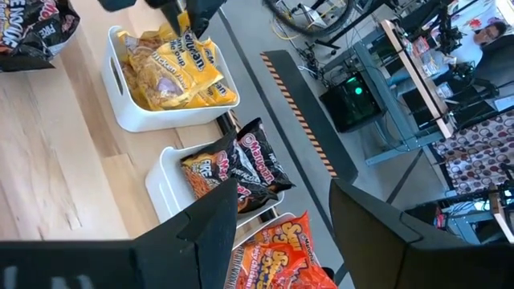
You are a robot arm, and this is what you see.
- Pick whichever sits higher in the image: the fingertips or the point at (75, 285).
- The fingertips.
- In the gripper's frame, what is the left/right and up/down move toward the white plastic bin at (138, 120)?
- Left 0.184 meters, down 0.040 meters.
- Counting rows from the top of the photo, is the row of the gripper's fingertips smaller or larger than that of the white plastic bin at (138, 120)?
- Larger.
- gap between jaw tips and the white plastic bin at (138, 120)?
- 0.320 meters.
